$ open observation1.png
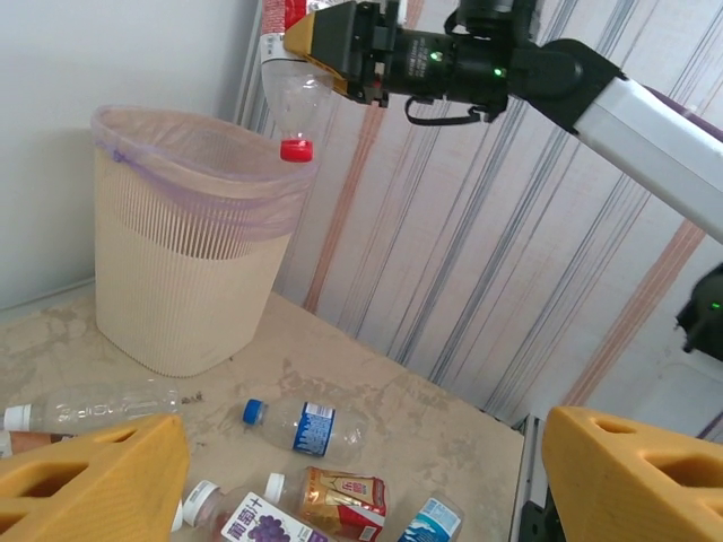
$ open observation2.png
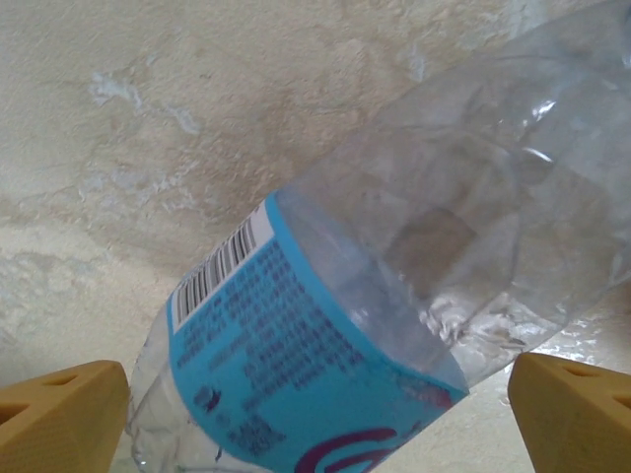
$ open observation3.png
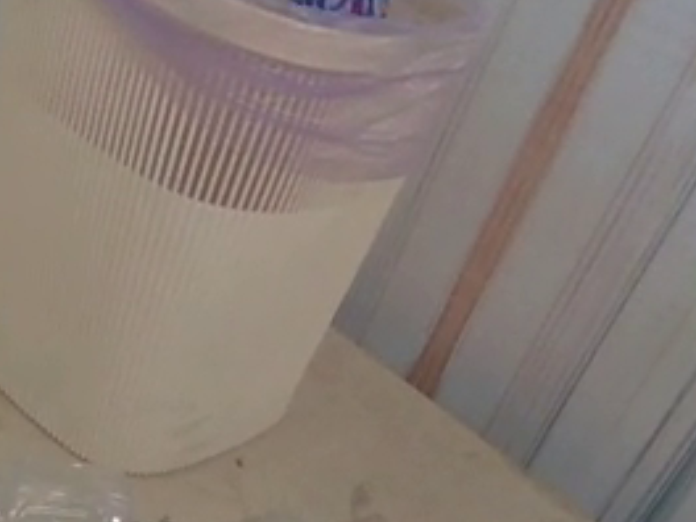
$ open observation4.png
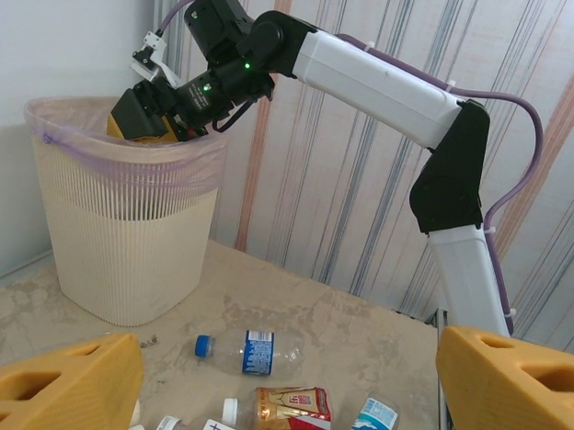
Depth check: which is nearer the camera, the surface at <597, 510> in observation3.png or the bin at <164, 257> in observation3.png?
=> the bin at <164, 257> in observation3.png
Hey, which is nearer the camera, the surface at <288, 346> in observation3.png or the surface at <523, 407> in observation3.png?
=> the surface at <288, 346> in observation3.png
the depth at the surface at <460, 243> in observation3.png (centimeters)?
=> ~89.5 centimetres
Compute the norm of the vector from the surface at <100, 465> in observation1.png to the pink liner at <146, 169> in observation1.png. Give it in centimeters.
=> ~46.7 centimetres
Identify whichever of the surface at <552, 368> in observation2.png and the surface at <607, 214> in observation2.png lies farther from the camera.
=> the surface at <607, 214> in observation2.png
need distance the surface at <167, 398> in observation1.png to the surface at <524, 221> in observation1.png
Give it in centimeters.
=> ~58.4 centimetres
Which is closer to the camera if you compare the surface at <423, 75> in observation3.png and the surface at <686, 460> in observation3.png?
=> the surface at <423, 75> in observation3.png
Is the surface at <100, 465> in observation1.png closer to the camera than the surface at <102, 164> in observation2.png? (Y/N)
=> Y
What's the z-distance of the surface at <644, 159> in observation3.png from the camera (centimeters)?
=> ~79.9 centimetres
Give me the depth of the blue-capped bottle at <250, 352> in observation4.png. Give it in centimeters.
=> ~50.4 centimetres
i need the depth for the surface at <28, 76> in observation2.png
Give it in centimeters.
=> ~12.5 centimetres
